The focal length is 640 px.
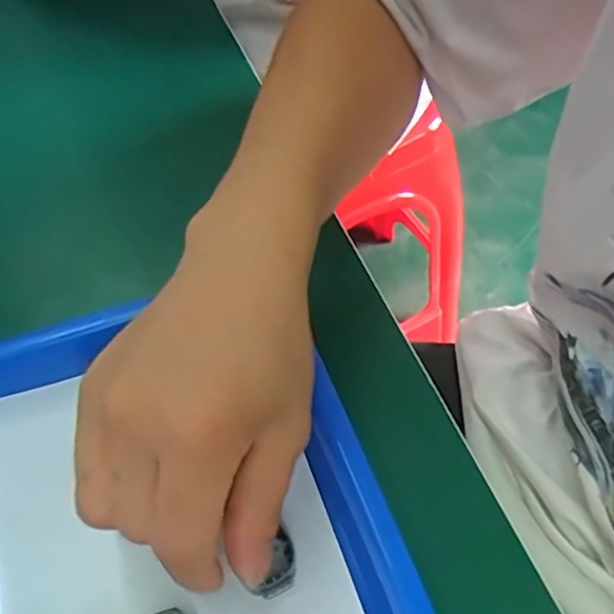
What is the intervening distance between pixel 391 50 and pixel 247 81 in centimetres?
57.5

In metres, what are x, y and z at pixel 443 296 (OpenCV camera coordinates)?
(0.223, -0.013, 1.046)

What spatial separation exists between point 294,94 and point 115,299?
71.1 centimetres

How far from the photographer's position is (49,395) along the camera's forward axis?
12.28 inches

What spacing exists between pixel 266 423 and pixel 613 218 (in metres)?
0.176

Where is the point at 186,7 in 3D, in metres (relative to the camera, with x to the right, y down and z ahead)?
(-0.129, -0.317, 0.749)

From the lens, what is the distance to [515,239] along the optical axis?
52.12 inches

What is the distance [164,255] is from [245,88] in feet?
0.845

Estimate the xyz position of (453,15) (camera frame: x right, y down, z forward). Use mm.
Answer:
(68, -133, 318)

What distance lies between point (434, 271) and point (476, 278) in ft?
1.054

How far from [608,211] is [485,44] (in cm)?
10.1

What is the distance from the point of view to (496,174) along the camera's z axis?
53.62 inches

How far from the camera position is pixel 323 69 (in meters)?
0.306

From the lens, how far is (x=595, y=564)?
32.3 centimetres

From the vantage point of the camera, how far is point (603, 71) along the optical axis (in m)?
0.276

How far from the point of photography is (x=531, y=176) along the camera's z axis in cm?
139.7

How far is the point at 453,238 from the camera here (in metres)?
1.004

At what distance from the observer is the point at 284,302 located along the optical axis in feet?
0.793
